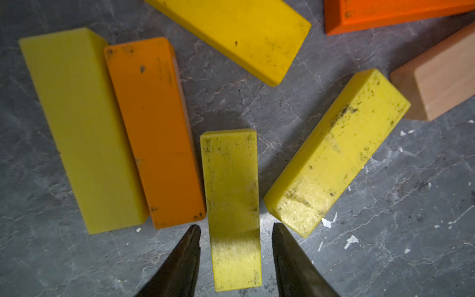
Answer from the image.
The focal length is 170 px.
the scuffed yellow block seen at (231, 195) offset from gripper (L/R) (inches): 0.1 to the left
